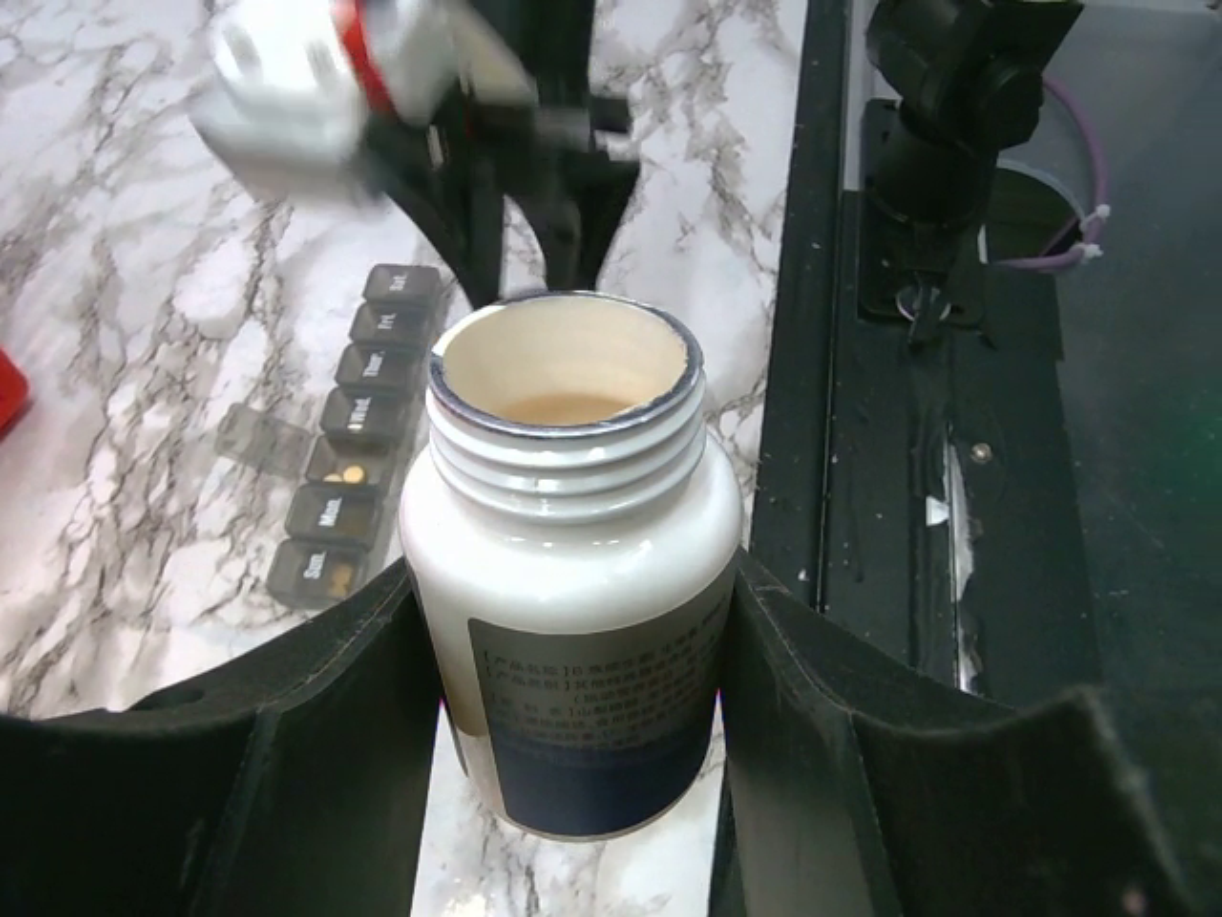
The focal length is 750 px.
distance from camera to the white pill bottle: 8.8 cm.
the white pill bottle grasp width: 4.5 cm.
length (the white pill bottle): 8.8 cm.
